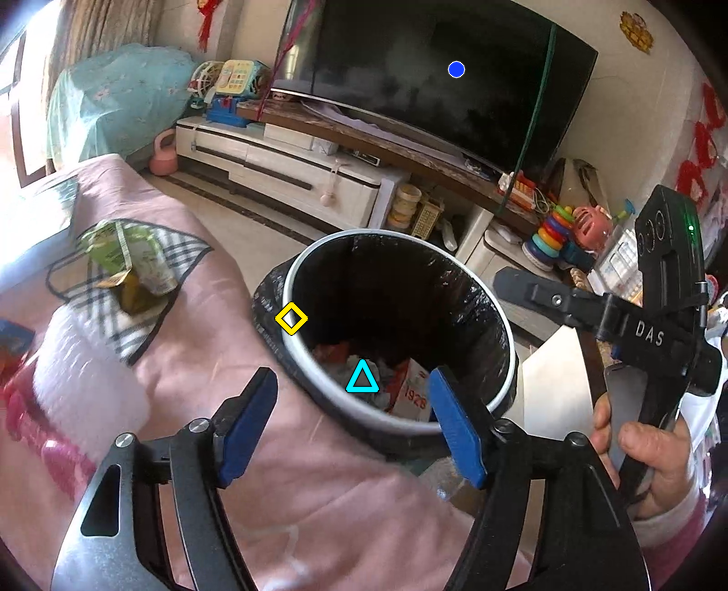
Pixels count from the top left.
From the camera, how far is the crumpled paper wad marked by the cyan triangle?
25.8 cm
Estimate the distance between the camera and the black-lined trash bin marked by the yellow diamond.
17.9 cm
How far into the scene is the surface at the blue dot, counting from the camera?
70.2 cm
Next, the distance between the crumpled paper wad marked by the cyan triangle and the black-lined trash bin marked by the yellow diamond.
11.0 cm
